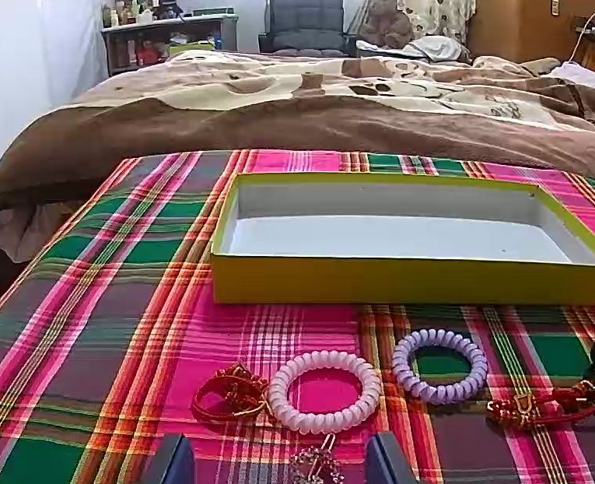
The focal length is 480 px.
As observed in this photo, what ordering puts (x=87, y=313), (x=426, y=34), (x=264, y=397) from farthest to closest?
(x=426, y=34) > (x=87, y=313) > (x=264, y=397)

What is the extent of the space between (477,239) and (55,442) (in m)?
0.331

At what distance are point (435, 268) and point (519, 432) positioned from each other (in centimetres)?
11.0

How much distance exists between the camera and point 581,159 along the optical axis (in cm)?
86.0

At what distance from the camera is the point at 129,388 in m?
0.223

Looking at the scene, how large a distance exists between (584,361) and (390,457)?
210 millimetres

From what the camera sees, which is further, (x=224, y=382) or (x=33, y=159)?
(x=33, y=159)

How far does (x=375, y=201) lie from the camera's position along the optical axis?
412 millimetres

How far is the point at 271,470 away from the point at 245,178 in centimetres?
27.2

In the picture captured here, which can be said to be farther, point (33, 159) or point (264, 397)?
point (33, 159)

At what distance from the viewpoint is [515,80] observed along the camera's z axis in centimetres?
140.3

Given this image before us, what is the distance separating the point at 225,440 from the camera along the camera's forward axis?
19.7cm

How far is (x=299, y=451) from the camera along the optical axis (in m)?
0.192

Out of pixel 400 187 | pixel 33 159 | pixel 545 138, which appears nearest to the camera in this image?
pixel 400 187

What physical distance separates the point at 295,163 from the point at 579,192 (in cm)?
33.5

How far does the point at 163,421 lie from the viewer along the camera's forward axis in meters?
0.205

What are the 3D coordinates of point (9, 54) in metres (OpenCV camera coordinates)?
(-1.181, -0.845, 1.644)

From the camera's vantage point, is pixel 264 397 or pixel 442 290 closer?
pixel 264 397

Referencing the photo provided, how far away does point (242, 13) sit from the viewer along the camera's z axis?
284.8 cm

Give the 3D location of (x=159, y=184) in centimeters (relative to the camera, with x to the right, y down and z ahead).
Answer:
(-13.9, -6.1, 47.3)

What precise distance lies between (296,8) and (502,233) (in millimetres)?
2749

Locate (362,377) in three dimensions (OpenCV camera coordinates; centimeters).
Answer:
(3.2, 6.5, 22.6)

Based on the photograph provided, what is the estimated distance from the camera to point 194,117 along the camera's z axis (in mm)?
914
